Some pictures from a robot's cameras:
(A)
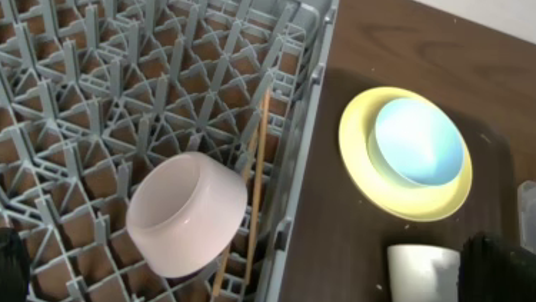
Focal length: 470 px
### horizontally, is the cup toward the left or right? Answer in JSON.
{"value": "right"}

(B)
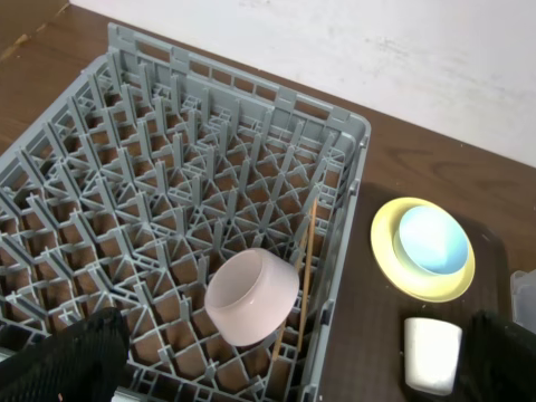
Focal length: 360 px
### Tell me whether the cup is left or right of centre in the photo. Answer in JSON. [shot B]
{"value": "right"}

